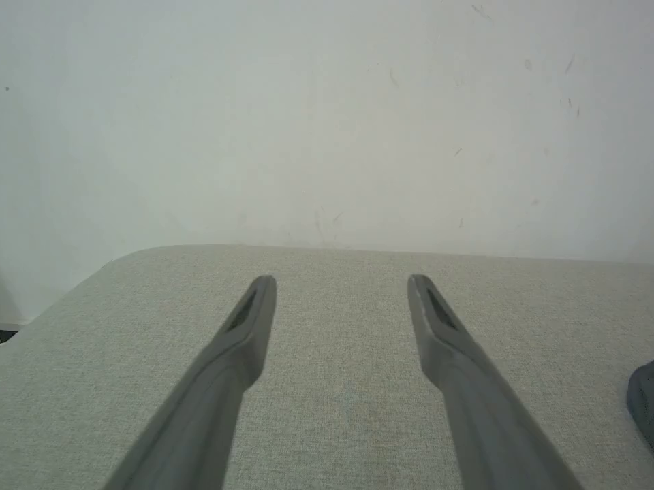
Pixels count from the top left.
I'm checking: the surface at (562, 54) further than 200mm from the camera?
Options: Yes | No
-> Yes
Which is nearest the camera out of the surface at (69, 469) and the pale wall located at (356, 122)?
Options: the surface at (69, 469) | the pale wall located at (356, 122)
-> the surface at (69, 469)
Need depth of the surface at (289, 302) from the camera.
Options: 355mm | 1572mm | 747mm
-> 355mm
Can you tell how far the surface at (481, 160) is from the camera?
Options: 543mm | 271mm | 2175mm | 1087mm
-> 543mm
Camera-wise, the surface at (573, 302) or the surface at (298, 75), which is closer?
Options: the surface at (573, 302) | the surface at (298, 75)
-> the surface at (573, 302)
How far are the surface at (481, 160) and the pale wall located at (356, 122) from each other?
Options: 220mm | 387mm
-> 220mm
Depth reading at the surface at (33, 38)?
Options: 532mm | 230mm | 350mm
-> 532mm
